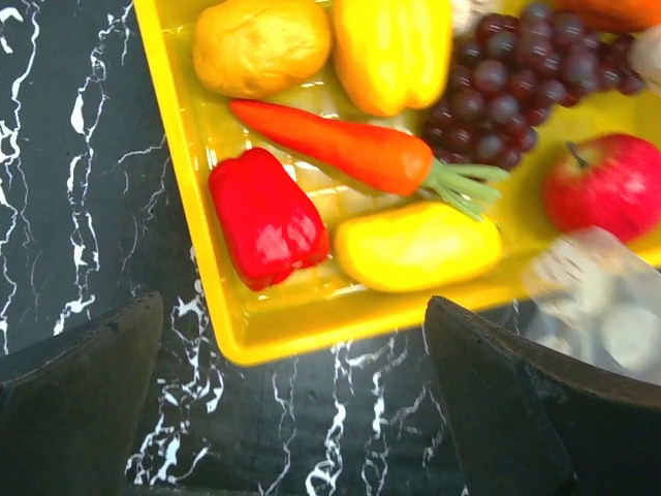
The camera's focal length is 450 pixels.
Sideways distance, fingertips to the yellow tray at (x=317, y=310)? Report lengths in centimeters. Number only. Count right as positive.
1.6
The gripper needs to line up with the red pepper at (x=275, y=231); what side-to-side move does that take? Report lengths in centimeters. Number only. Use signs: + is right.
-1.2
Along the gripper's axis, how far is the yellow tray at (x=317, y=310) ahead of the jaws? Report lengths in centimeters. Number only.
9.7
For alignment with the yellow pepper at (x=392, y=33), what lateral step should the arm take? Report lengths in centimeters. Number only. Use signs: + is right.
5.8
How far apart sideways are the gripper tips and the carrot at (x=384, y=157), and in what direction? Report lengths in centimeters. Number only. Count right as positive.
5.8
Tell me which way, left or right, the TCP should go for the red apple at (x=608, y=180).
right
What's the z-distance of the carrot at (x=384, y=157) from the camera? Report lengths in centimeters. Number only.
29.0
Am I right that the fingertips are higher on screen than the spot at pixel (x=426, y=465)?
yes
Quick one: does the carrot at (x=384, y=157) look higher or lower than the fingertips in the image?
higher
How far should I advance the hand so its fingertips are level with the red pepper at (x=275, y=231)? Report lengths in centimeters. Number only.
10.2
